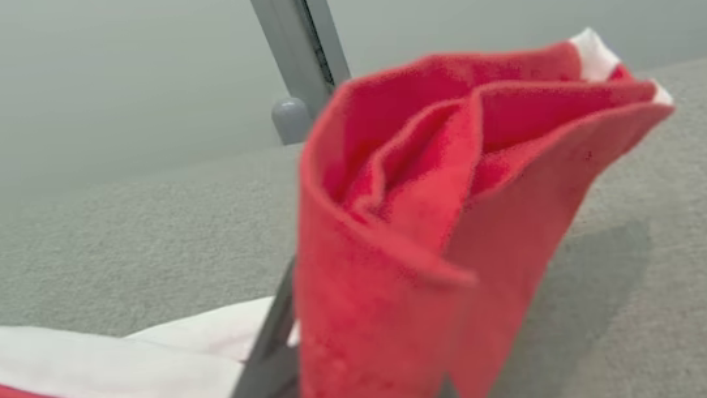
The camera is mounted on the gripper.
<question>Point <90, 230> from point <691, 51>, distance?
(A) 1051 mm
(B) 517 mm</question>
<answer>B</answer>
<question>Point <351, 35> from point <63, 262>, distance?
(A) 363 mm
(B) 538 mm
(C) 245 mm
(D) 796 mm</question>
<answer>A</answer>
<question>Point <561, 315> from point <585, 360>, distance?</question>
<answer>19 mm</answer>
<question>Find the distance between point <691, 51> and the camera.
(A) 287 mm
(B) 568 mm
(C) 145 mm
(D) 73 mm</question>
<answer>B</answer>
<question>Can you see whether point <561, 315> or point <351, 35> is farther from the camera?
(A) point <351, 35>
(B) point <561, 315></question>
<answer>A</answer>
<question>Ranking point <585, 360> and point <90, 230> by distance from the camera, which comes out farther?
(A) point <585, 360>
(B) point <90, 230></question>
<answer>B</answer>
